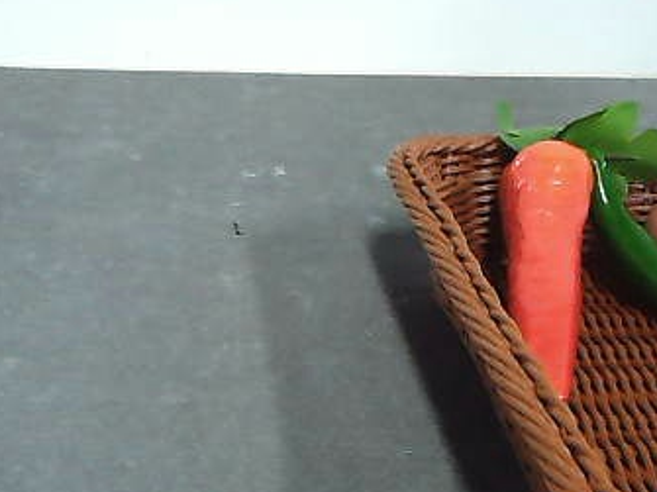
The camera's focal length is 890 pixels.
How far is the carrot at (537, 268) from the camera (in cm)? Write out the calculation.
Actual size ≈ 2.9 cm
Opposite edges: (507, 266), (581, 272)
Size in the image = √((581 − 507)² + (272 − 266)²) = 74 px
Distance from the camera = focal length × actual size ÷ size in the image = 890 × 2.9 ÷ 74 = 34.9 cm
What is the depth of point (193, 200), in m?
0.504
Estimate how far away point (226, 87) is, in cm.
68.2
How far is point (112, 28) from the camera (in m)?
0.686
